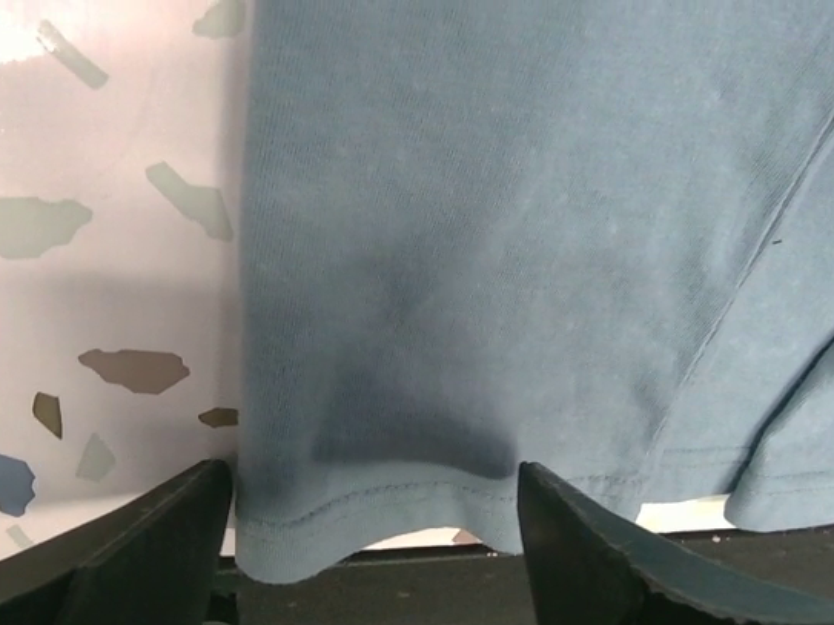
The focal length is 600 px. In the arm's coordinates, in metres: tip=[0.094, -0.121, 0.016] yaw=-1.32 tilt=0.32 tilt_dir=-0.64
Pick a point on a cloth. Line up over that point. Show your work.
Cloth: pixel (567, 234)
Spot straight below the gripper: (368, 461)
Offset right in the image ≈ 0.048 m
Offset up in the image ≈ 0.055 m
Image right, in the arm's axes = (cos(yaw), sin(yaw)) = (cos(-1.32), sin(-1.32)) = (0.248, -0.969)
Image up, in the arm's axes = (-sin(yaw), cos(yaw)) = (0.969, 0.248)
Move = offset right × image right + offset up × image up = 0.048 × (0.248, -0.969) + 0.055 × (0.969, 0.248) = (0.065, -0.033) m
Target = tip + move = (0.094, -0.121) + (0.065, -0.033) = (0.159, -0.154) m
Length of the move = √(0.065² + (-0.033)²) = 0.073 m
Lined up already (within 0.02 m)? 0.073 ≥ 0.02, so no
